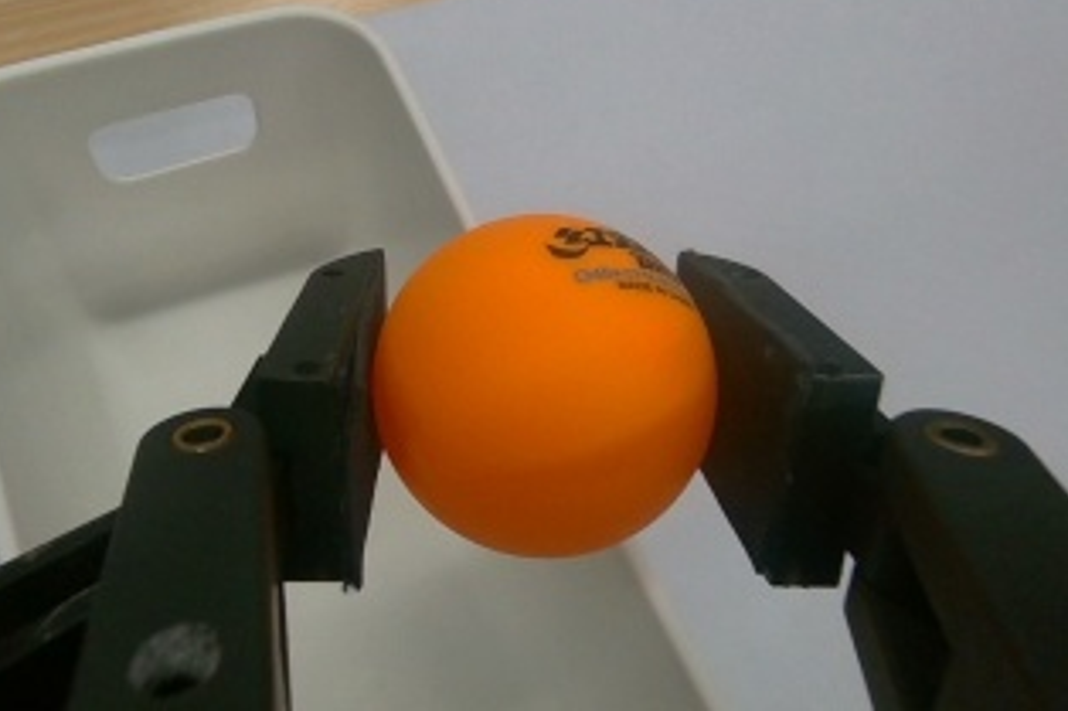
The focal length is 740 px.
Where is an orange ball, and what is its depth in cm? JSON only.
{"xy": [542, 375], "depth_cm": 8.0}
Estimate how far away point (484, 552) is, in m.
0.223
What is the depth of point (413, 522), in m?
0.226
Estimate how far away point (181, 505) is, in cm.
6.2
